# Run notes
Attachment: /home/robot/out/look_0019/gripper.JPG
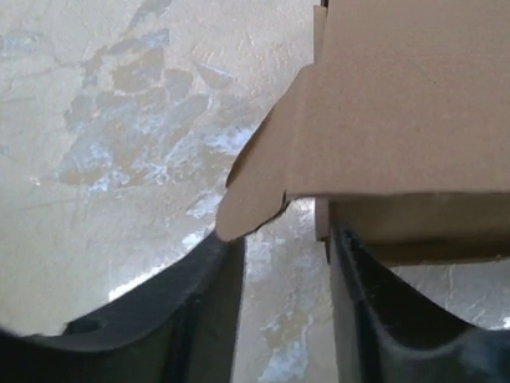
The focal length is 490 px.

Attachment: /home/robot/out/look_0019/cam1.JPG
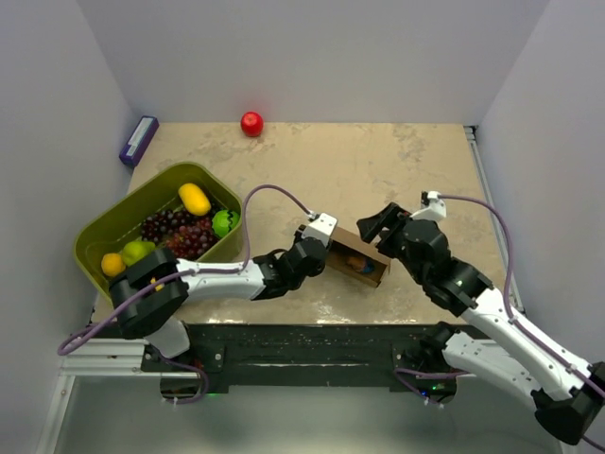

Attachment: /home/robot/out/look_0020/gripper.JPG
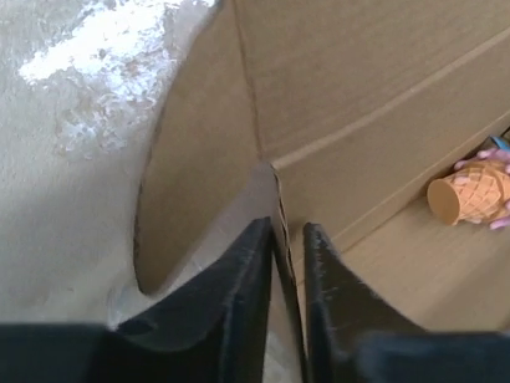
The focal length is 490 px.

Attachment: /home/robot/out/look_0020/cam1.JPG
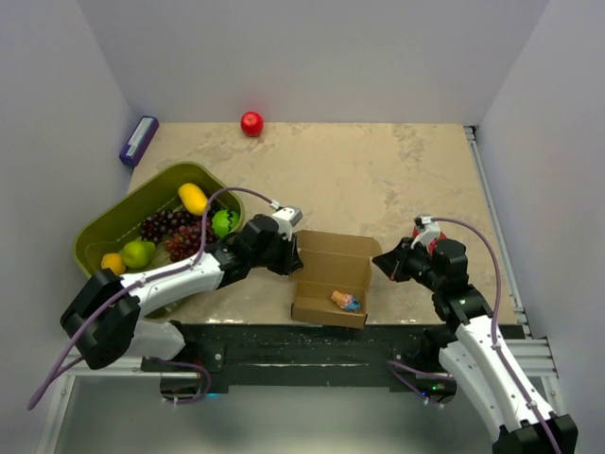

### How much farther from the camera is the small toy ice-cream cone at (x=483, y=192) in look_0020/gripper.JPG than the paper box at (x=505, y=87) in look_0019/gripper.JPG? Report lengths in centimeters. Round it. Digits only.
14

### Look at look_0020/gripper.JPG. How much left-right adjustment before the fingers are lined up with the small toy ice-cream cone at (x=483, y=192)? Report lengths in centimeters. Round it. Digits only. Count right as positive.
9

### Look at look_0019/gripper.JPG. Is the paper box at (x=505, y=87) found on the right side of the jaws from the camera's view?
yes

